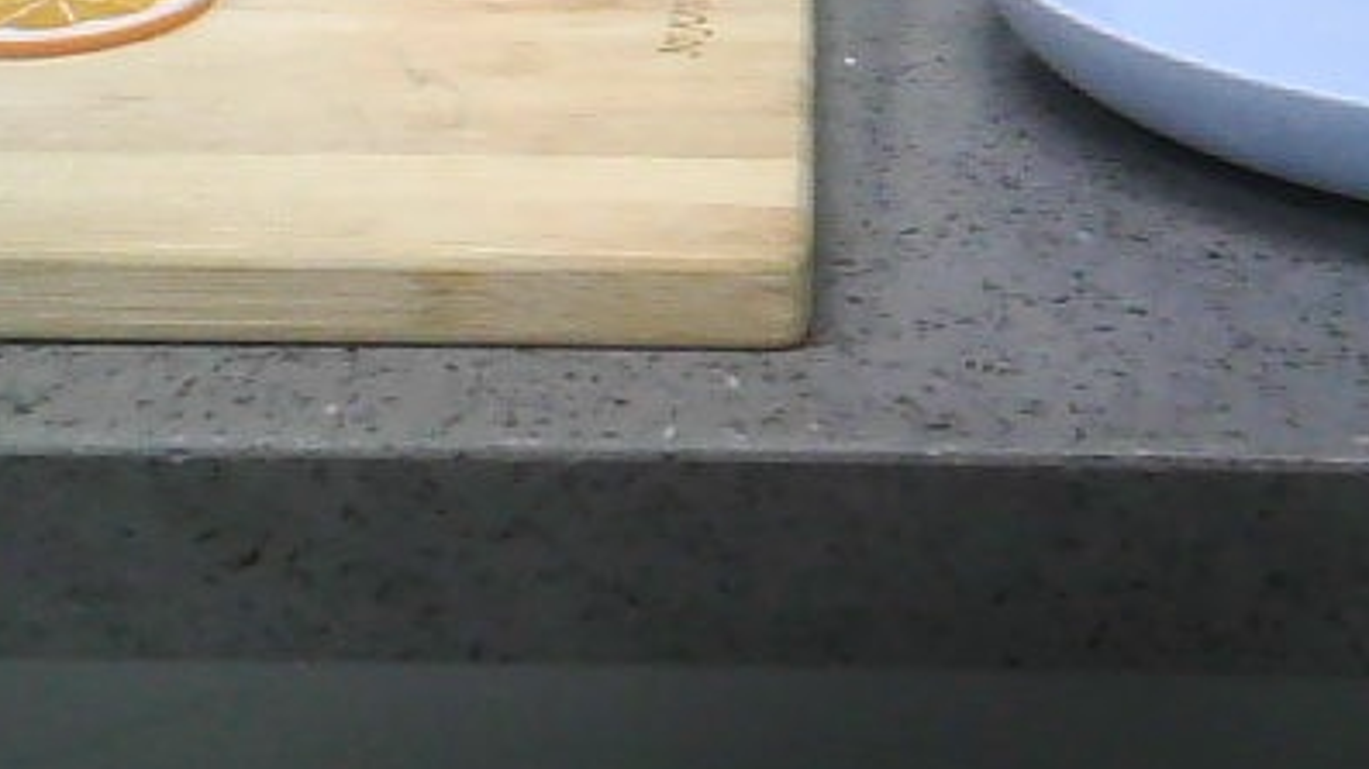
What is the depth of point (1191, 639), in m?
0.25
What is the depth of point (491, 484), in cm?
24.5
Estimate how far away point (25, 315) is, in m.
0.27
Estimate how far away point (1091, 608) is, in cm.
25.1
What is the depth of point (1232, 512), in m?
0.24
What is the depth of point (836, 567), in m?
0.25
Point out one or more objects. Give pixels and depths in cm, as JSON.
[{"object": "orange slice piece", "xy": [94, 1], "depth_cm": 36.3}]
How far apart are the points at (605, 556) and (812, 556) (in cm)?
3.0
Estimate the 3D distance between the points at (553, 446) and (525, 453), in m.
0.004
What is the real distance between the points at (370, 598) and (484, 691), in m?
0.04
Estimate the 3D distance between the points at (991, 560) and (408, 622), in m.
0.09
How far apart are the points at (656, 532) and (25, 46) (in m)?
0.17
